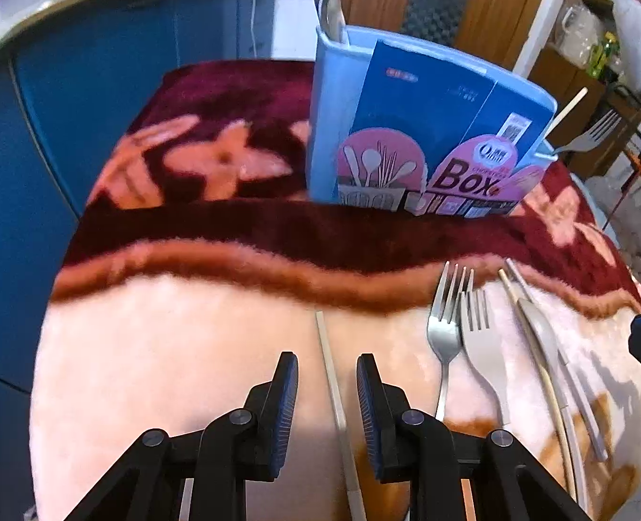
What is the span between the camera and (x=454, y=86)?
0.117 metres

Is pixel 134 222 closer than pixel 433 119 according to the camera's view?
No

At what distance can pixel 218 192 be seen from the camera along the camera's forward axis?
0.705 feet

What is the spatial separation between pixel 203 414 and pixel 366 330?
0.297 ft

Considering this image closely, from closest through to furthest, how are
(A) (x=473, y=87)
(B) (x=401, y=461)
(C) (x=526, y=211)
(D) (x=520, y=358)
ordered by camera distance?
(B) (x=401, y=461) < (A) (x=473, y=87) < (D) (x=520, y=358) < (C) (x=526, y=211)

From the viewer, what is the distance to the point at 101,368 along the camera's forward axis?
0.380ft

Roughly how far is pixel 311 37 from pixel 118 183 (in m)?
1.394

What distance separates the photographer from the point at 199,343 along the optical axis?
13.2 cm

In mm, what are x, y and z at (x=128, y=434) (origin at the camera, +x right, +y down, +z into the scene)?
(-94, 81, 100)

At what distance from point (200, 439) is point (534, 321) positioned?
18.3cm

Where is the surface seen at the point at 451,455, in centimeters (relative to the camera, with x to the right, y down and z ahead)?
(3.3, 4.8, 5.6)

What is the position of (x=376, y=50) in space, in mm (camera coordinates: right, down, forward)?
(24, -96, 107)

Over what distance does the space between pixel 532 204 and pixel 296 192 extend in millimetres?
264

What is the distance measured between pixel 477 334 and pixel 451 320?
0.018 metres

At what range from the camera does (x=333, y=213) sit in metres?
0.186

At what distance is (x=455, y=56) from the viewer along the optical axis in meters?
0.154

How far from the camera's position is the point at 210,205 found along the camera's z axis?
181mm

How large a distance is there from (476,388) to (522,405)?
0.037 metres

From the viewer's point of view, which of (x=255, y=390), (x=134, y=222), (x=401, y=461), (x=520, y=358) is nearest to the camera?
(x=401, y=461)

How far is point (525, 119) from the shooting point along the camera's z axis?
0.424 ft

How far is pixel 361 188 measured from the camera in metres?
0.181

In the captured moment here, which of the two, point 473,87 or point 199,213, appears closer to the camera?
point 473,87
